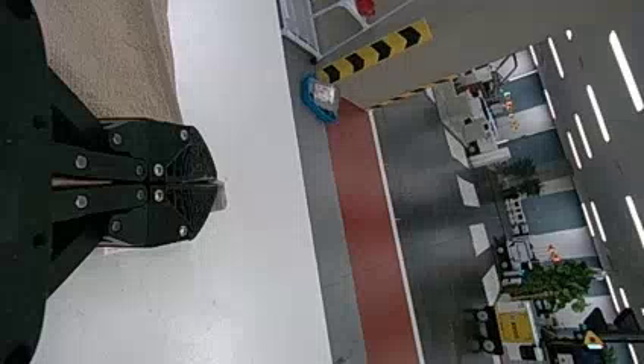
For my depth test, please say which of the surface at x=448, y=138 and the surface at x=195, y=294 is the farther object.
The surface at x=448, y=138
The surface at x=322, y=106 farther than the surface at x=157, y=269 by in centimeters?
Roughly 187 cm
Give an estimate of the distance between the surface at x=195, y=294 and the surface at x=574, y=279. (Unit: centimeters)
Roughly 924 cm
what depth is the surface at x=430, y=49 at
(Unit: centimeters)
Roughly 213 cm
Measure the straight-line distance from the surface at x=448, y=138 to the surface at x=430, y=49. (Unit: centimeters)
Roughly 474 cm
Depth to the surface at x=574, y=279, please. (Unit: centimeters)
Roughly 728 cm
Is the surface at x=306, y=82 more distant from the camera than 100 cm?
Yes
